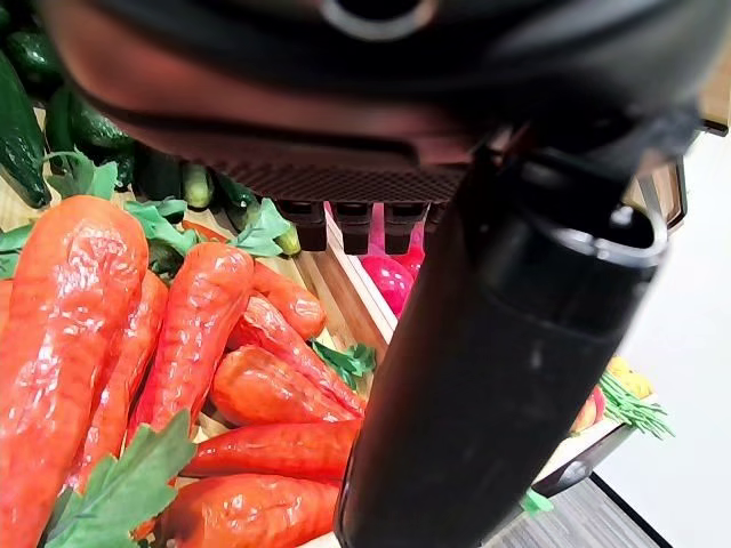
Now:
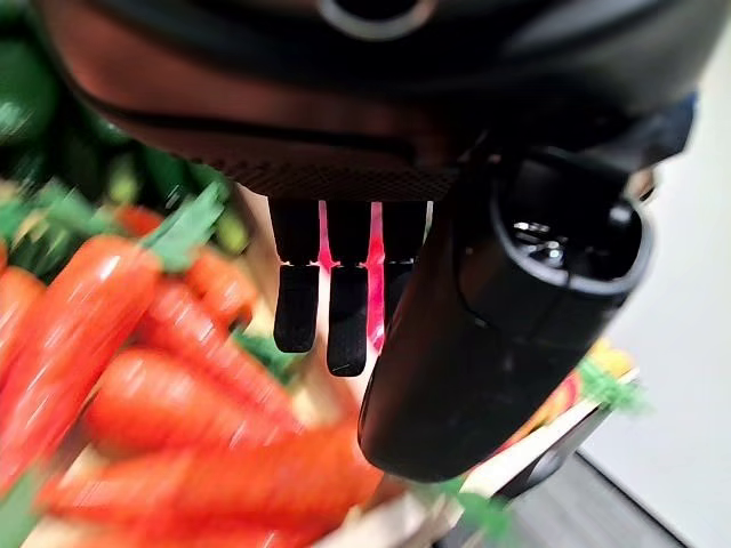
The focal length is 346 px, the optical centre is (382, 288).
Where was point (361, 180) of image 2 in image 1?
on the gripper
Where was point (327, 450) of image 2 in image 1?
hidden
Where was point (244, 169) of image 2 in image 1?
on the gripper
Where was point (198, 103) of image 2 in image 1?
on the gripper
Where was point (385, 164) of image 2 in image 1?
on the gripper
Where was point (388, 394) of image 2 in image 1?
on the gripper
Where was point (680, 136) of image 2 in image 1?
on the gripper
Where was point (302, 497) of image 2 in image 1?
hidden
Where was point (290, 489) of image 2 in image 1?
hidden
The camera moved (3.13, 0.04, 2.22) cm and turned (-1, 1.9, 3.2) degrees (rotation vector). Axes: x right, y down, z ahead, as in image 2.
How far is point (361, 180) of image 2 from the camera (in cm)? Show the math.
Match in image 1: it moves with the camera, so can't triangulate
Depth by eye ~ 7.5 cm
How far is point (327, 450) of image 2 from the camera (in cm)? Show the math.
Match in image 1: hidden, so can't triangulate
Depth by eye ~ 16.4 cm
